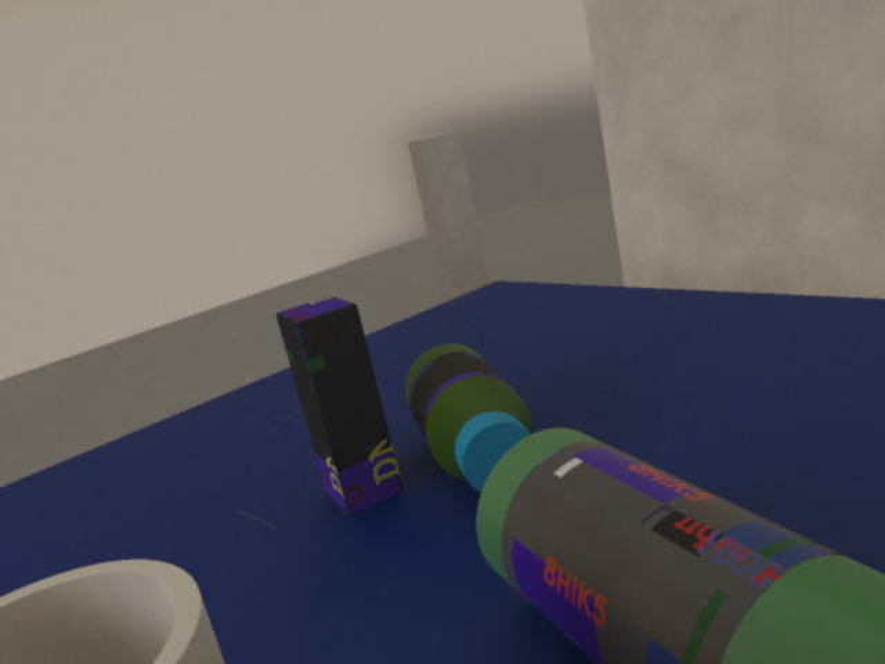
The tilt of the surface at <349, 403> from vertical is 0 deg.
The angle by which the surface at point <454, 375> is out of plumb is 81 deg.
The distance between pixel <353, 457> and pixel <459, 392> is 5 cm.
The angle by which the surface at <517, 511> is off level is 52 deg.
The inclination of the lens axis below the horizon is 16 deg.
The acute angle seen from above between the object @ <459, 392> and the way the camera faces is 9 deg.
